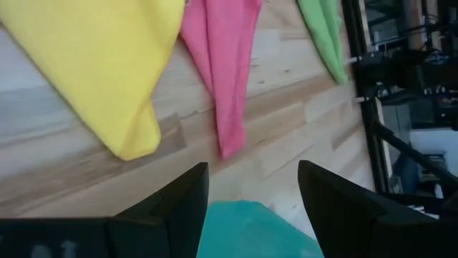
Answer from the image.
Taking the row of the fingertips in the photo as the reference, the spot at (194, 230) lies below it.
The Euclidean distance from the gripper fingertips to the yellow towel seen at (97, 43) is 0.178 m.
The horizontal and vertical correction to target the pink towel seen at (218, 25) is 0.026 m left and 0.081 m up.
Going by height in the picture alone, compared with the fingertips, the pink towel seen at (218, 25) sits higher.
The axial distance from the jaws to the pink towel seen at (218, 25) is 0.212 m.
